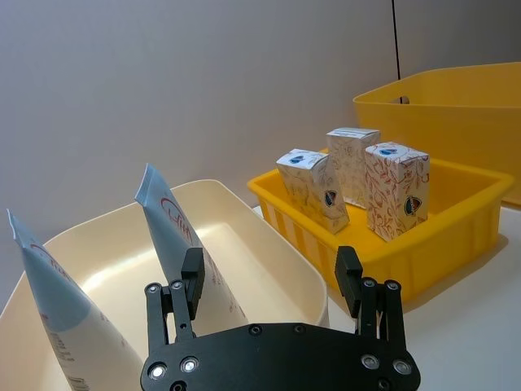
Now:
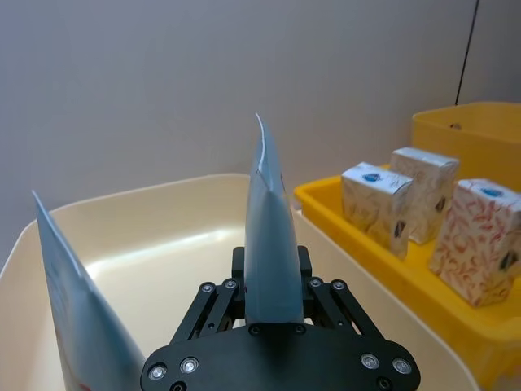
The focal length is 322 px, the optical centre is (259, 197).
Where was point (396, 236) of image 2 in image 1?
[330, 204]
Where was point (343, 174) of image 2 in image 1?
[277, 162]
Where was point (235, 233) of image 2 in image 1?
[211, 231]
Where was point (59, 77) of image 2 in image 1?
[42, 131]
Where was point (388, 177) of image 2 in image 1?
[309, 157]
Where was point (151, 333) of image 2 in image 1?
[140, 315]
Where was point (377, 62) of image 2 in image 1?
[307, 60]
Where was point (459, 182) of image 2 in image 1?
[366, 148]
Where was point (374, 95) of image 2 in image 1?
[313, 88]
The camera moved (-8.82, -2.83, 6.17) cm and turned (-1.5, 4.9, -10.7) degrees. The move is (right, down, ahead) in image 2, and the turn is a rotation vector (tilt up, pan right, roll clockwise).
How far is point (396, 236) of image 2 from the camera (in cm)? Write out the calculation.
Same point in image 1: (330, 204)
Lens distortion: small
With the camera's turn undone = (330, 204) rotated by (1.5, -4.9, 10.7) degrees = (300, 206)
Shift in x = 300 - 396 = -96 px
Pixels from centre = 300 - 259 = 41 px
Depth = (focal length * move right - pixels from centre * move ahead) / shift = (322 * (-8.82) - 41 * 6.17) / (-96) = (-2840.04 - 252.97) / (-96) = -3093.01 / (-96) = 32.2 cm
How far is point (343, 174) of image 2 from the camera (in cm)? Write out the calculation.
Same point in image 1: (277, 162)
Lens distortion: small
With the camera's turn undone = (277, 162) rotated by (1.5, -4.9, 10.7) degrees = (257, 155)
Shift in x = 257 - 343 = -86 px
Pixels from centre = 257 - 259 = -2 px
Depth = (focal length * move right - pixels from centre * move ahead) / shift = (322 * (-8.82) - (-2) * 6.17) / (-86) = (-2840.04 - (-12.34)) / (-86) = -2827.7 / (-86) = 32.9 cm
